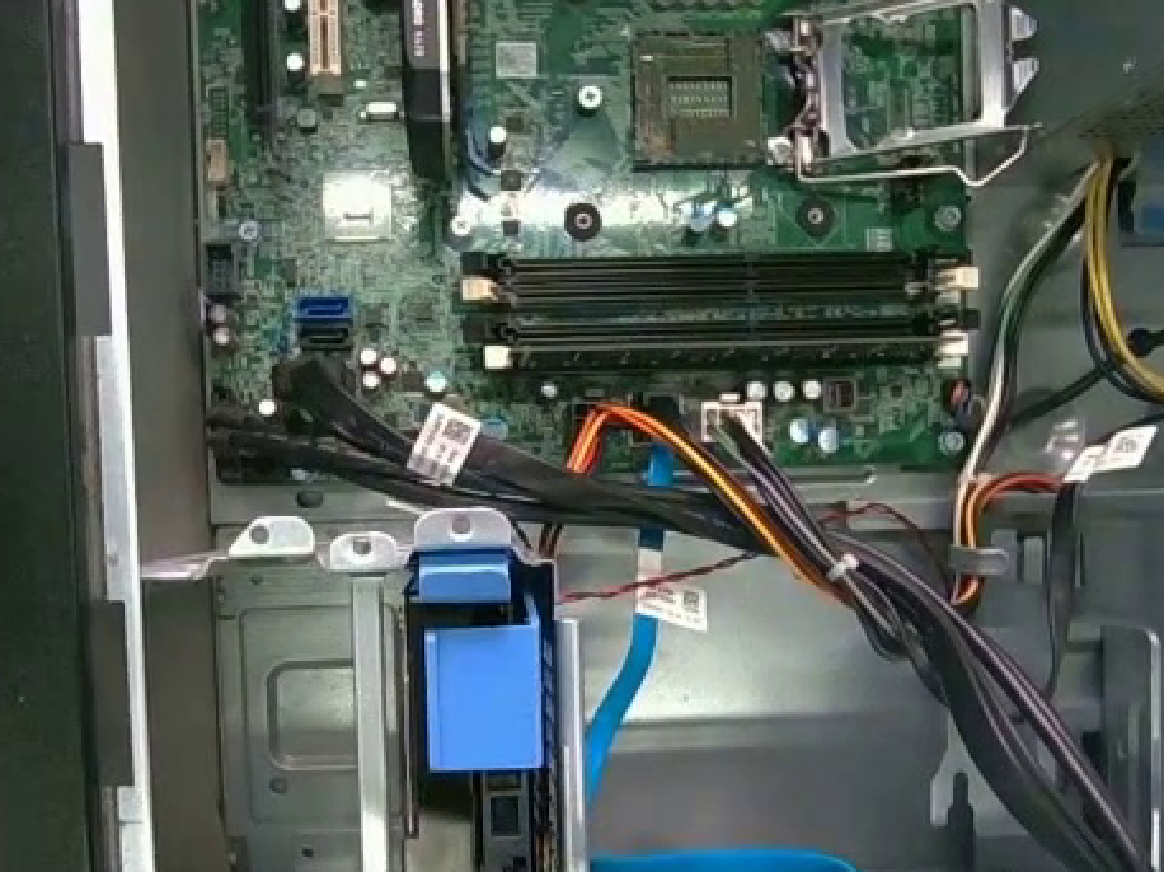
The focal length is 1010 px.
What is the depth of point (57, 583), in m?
0.165
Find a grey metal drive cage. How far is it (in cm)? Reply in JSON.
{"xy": [374, 799], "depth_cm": 18.7}
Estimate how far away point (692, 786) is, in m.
0.349
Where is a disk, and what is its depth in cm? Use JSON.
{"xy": [479, 695], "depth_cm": 18.5}
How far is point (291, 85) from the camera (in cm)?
31.5
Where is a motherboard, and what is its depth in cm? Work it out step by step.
Position in the image: (697, 163)
Opposite edges: (202, 202), (967, 202)
Size in the image = 967 - 202 = 765 px
Actual size ≈ 24.7 cm
Depth = focal length * actual size / size in the image = 1010 * 24.7 / 765 = 32.6 cm
